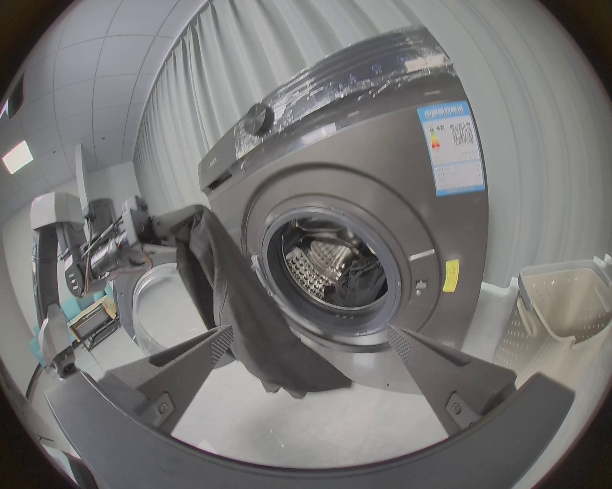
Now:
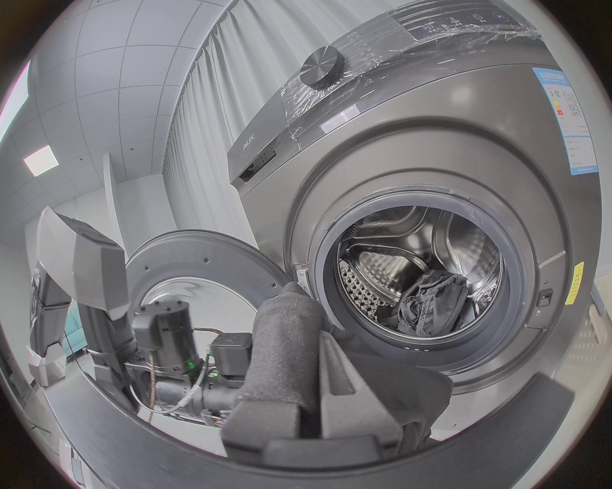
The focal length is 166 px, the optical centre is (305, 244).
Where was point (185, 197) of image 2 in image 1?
[157, 188]
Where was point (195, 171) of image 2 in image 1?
[167, 162]
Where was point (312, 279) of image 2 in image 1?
[262, 263]
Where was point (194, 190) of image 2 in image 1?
[166, 181]
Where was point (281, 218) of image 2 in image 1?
[238, 220]
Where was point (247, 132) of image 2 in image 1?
[212, 154]
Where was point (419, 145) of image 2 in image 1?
[313, 179]
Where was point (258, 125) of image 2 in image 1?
[220, 151]
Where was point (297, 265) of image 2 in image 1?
[251, 252]
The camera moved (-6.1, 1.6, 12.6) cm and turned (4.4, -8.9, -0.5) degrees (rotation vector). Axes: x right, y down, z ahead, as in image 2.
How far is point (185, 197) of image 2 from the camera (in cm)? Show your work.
Same point in image 1: (157, 188)
Lens distortion: too large to triangulate
Estimated depth ≈ 214.9 cm
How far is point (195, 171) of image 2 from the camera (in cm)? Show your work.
Same point in image 1: (167, 162)
Lens distortion: too large to triangulate
Estimated depth ≈ 163.5 cm
